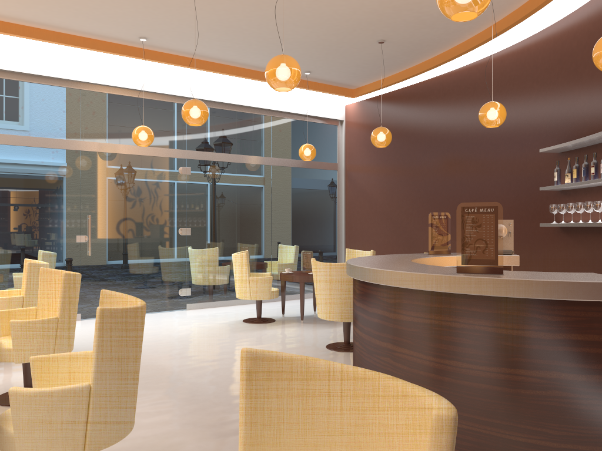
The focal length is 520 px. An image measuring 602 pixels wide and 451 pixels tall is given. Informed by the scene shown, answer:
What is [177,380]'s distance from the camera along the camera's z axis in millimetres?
4663

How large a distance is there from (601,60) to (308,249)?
22.2 feet

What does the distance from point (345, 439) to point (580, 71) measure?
5.73 m

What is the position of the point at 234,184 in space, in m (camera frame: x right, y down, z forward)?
(-1.15, -0.71, 9.10)

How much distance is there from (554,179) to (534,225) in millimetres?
646

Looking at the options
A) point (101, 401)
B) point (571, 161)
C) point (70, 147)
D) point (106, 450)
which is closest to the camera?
point (101, 401)

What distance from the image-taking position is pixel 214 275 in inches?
350

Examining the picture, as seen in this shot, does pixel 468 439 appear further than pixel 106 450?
No

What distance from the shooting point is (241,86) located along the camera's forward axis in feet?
29.8

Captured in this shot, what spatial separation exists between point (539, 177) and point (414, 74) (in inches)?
117

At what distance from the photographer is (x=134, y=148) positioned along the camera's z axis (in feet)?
26.6

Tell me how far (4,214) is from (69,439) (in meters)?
5.79

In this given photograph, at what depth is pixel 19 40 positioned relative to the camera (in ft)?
22.9

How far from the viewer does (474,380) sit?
289 cm

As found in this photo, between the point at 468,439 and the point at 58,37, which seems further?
the point at 58,37

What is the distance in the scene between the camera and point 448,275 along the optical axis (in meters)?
2.94

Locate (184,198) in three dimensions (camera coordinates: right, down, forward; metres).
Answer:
(-1.91, -0.45, 8.58)

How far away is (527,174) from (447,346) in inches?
175

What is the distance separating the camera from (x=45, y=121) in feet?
24.3

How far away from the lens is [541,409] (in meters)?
2.72

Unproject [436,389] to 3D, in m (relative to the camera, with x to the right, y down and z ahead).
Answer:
(0.79, 0.96, 3.04)

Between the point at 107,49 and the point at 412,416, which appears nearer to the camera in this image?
the point at 412,416

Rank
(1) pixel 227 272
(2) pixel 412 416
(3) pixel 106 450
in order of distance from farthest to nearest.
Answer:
(1) pixel 227 272, (3) pixel 106 450, (2) pixel 412 416
